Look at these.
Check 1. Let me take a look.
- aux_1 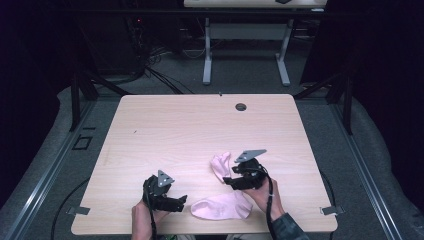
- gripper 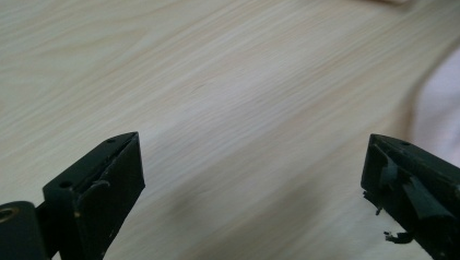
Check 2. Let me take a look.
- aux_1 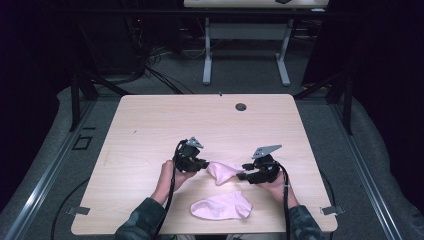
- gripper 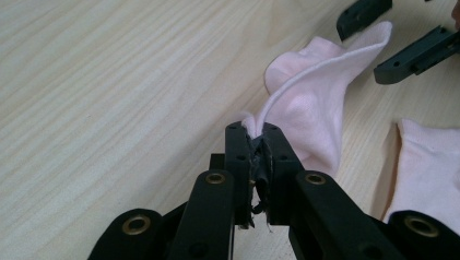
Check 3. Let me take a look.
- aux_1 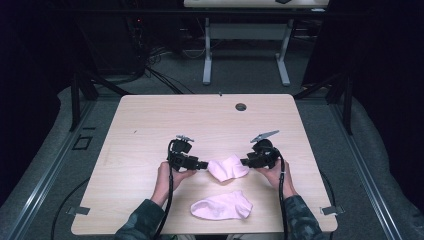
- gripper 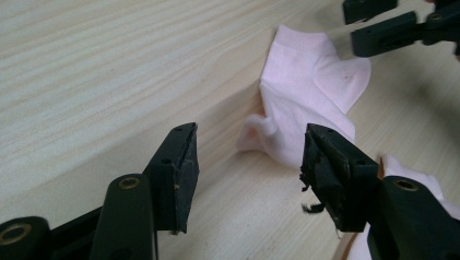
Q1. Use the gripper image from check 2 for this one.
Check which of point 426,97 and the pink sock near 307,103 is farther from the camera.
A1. Point 426,97.

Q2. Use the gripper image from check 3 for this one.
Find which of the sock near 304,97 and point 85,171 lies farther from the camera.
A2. The sock near 304,97.

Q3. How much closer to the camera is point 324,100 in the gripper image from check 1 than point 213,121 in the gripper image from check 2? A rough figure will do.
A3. 26 mm.

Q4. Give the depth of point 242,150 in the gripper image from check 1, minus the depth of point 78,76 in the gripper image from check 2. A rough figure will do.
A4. -34 mm.

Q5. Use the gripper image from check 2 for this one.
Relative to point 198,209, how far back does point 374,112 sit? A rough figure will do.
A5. 124 mm.

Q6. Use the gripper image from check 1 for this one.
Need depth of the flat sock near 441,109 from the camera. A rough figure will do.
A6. 123 mm.

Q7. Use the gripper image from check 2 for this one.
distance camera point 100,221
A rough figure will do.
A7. 127 mm.

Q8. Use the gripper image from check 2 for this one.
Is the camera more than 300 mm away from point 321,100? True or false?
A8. False.

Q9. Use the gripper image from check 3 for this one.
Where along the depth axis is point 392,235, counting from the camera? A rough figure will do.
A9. 60 mm.

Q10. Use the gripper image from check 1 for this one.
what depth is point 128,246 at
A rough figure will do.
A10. 106 mm.

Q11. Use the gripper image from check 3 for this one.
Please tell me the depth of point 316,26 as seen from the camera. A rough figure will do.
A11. 232 mm.

